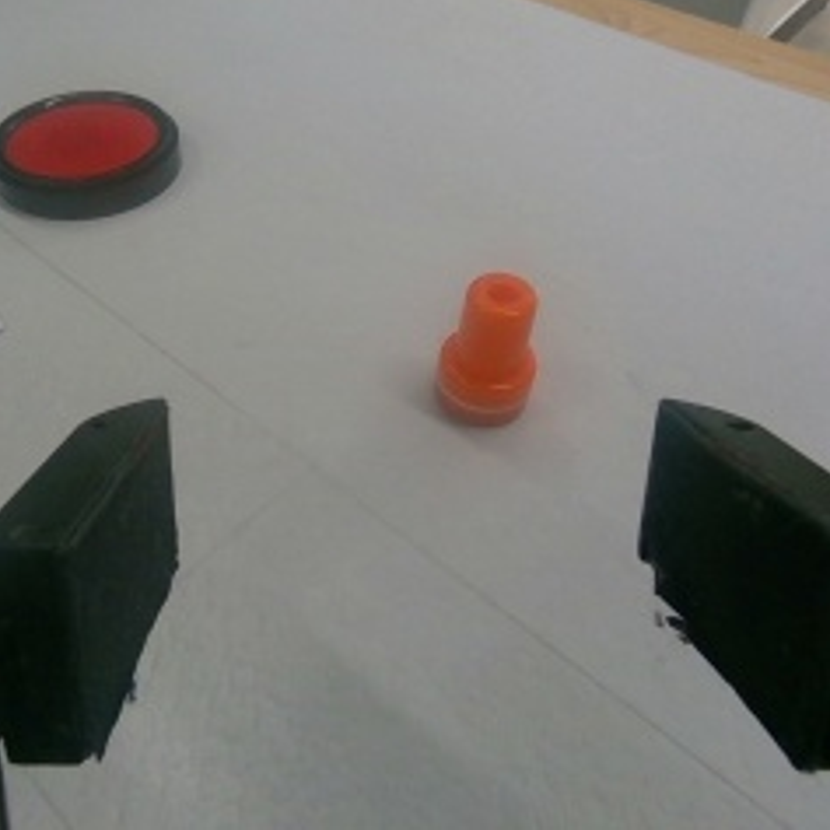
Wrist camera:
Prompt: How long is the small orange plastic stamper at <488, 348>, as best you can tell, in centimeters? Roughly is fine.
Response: Somewhere around 4 cm.

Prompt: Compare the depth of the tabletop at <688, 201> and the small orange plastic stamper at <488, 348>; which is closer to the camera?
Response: The small orange plastic stamper, it seems.

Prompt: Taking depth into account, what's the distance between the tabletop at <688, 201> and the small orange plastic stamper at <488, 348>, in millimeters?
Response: Close to 142 mm.

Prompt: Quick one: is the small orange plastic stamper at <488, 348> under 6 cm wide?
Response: Yep.

